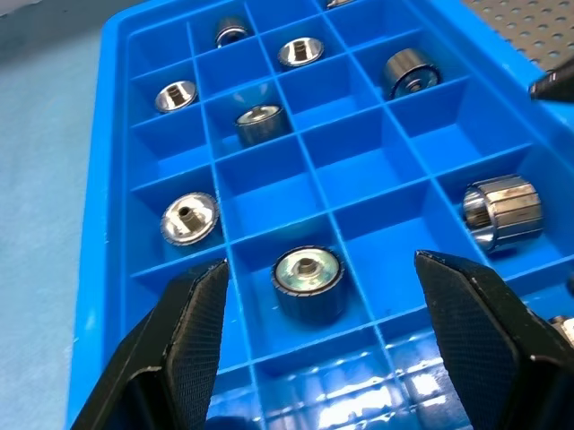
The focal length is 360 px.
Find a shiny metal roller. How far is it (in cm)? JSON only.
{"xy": [500, 206], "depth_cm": 15.6}
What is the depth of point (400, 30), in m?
0.256
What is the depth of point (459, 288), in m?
0.081
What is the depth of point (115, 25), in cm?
28.2
